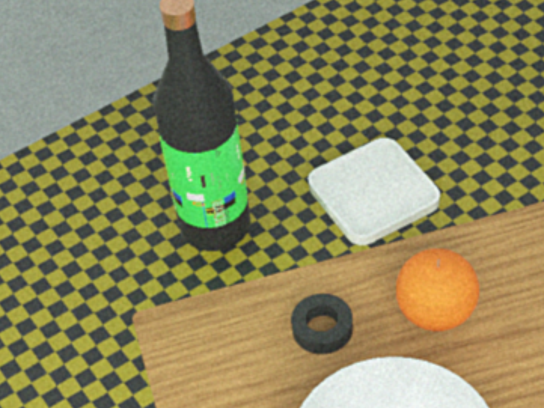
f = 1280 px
the point at column 202, row 166 observed depth (m) = 1.23
sensor-to-bottle near column 199, row 136 distance (m) = 1.20
farther object (the point at column 329, row 341 | the point at column 148, row 124) = point at column 148, row 124
range to the point at column 476, row 214 (m) = 1.34
viewer distance to the point at column 380, row 396 (m) = 1.17
the point at column 431, row 383 distance from viewpoint (m) = 1.15
